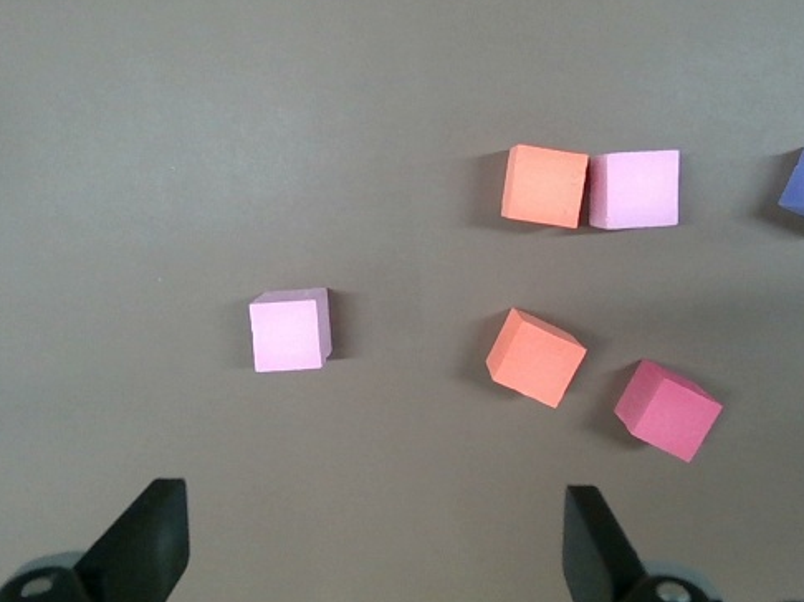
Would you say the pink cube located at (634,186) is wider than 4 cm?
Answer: Yes
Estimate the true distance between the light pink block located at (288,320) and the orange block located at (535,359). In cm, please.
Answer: 21.7 cm
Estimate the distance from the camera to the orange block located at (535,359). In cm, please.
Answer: 55.9 cm
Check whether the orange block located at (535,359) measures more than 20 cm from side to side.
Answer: No
